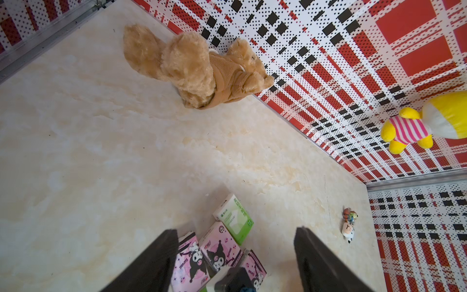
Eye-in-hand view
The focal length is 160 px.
The along-axis distance from the fingertips to the pink pack at <219, 246> works out to 4.6 inches.
The distance from the fingertips to the brown plush bear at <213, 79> is 10.1 inches.
Before approaching the pink pack at <219, 246>, the arm must first move 1.1 inches to the left and 7.4 inches down.
